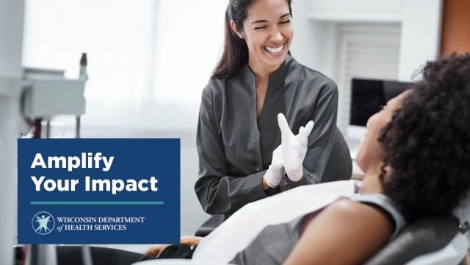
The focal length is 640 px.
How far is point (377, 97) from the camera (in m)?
3.61
